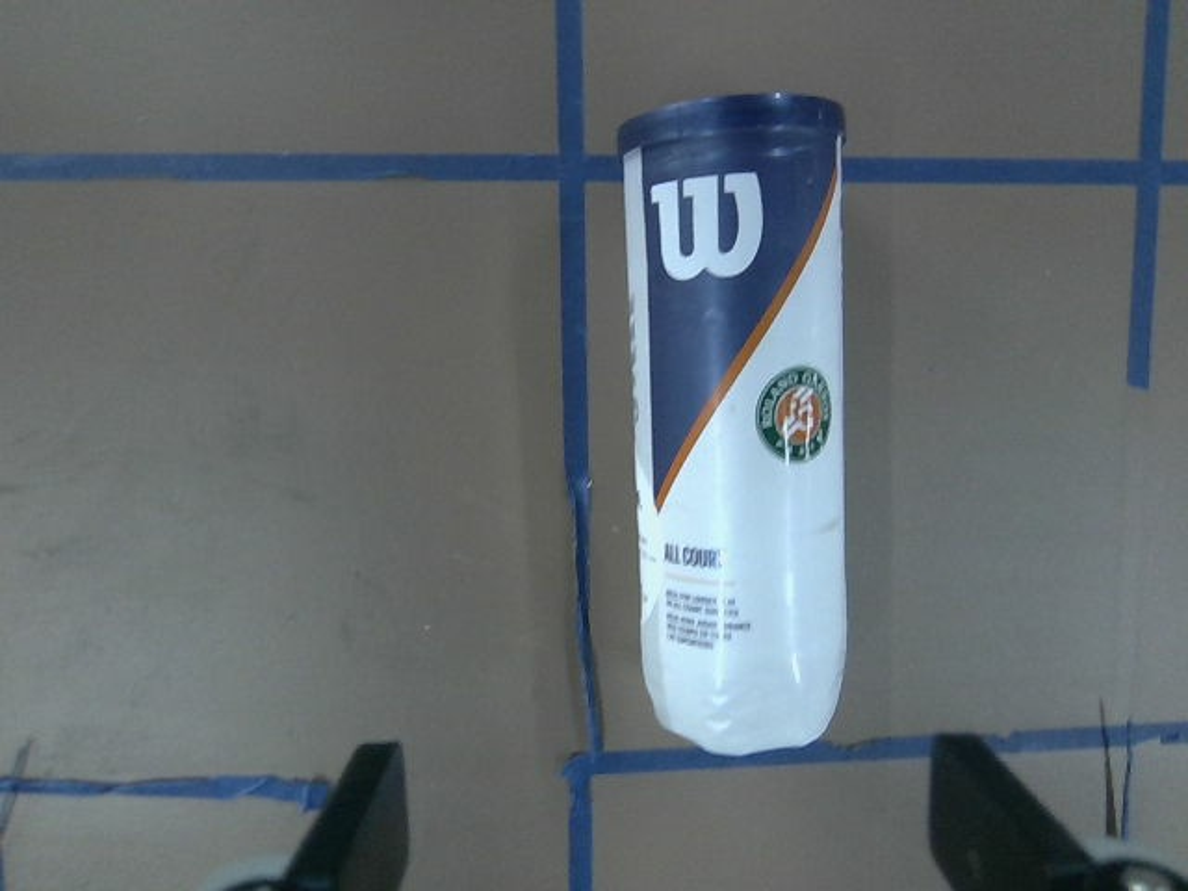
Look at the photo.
<question>The can located at column 732, row 177, length end to end?</question>
<answer>~213 mm</answer>
<question>Can I get the width of the can located at column 732, row 177?</question>
<answer>~70 mm</answer>
